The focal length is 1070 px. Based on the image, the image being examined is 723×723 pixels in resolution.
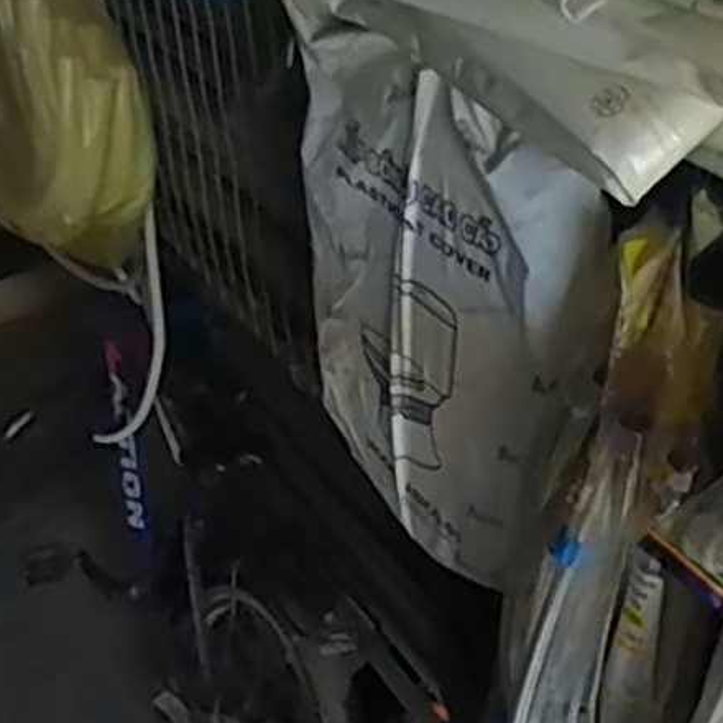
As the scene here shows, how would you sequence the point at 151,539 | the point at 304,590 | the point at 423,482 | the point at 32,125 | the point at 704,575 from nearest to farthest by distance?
the point at 704,575
the point at 423,482
the point at 32,125
the point at 304,590
the point at 151,539

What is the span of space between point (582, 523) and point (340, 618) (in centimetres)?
101.4

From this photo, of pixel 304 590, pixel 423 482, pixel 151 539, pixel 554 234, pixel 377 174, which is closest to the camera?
pixel 554 234

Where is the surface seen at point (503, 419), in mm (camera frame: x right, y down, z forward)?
(101, 41, 753)

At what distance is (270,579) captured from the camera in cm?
167.1

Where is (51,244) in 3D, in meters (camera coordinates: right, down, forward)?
(-0.412, -0.155, 1.503)

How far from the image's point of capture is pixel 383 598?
1.558 metres

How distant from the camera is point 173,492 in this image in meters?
1.833

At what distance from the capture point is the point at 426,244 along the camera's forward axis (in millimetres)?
771

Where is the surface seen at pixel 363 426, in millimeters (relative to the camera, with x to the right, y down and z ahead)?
(3, 60, 994)

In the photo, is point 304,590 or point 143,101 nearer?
point 143,101

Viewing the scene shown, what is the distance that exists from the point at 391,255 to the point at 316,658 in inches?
30.44

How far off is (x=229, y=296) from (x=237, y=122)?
1.091 feet

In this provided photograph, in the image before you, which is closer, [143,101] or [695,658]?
[695,658]

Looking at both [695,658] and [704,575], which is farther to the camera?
[695,658]

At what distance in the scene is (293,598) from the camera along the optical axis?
5.427 ft

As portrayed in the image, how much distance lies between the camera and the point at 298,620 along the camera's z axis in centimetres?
165.8

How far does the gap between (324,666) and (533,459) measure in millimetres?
811

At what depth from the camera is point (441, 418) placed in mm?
836

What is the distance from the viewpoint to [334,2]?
663 mm

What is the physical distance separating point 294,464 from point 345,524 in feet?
0.410

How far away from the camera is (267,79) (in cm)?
109.6

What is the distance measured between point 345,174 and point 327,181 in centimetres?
3.5
